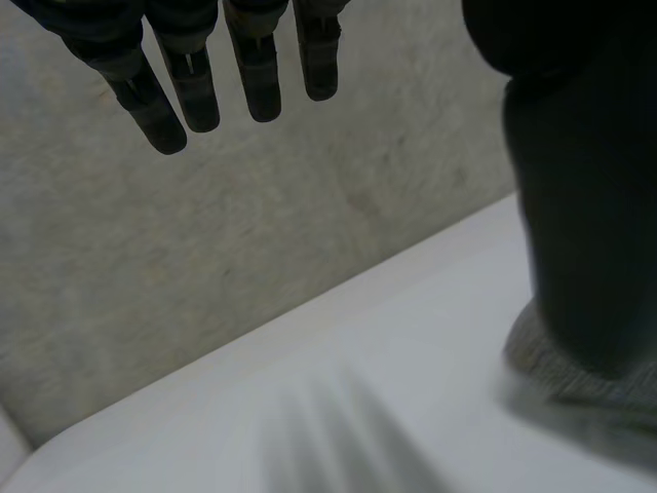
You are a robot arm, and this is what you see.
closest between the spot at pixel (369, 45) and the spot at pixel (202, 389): The spot at pixel (202, 389).
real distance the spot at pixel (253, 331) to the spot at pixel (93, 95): 40.6 centimetres.
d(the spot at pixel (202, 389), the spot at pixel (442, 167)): 50.6 centimetres.
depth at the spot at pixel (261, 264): 62.8 centimetres.
